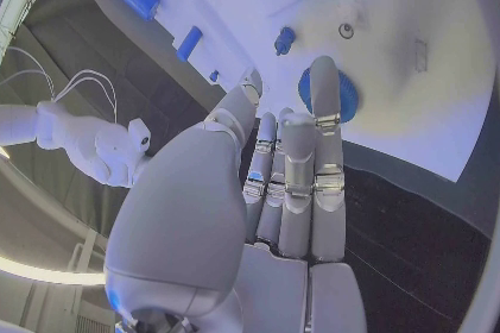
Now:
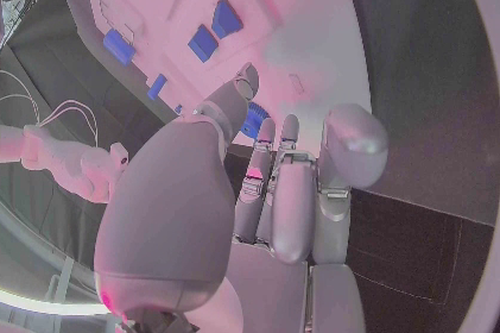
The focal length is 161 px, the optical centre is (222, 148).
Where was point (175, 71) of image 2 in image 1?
[215, 21]
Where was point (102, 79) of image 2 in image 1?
[124, 49]
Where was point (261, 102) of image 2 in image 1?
[354, 74]
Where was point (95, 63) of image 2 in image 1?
[116, 33]
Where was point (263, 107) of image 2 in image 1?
[353, 81]
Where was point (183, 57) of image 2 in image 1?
out of view
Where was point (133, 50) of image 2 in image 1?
out of view
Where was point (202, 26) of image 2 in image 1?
out of view
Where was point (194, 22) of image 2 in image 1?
out of view
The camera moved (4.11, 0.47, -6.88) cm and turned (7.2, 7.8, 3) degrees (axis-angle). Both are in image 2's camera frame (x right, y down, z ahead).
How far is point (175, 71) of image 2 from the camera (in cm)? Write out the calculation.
Match in image 1: (215, 21)
Lens distortion: too large to triangulate
Estimated depth ≈ 24.4 cm
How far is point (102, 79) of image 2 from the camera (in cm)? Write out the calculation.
Match in image 1: (124, 49)
Lens distortion: too large to triangulate
Estimated depth ≈ 103.6 cm
